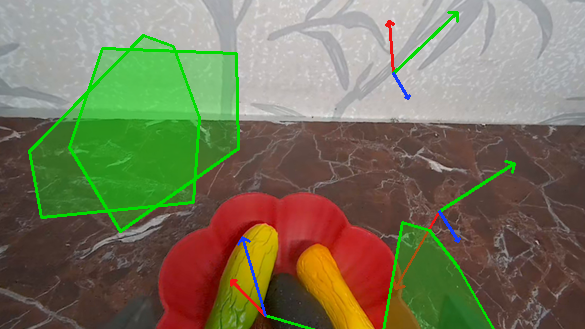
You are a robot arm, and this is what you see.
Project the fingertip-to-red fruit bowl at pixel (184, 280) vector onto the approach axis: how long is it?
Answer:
18.7 cm more.
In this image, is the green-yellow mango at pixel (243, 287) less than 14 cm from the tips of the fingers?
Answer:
No.
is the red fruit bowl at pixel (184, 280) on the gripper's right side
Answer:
No.
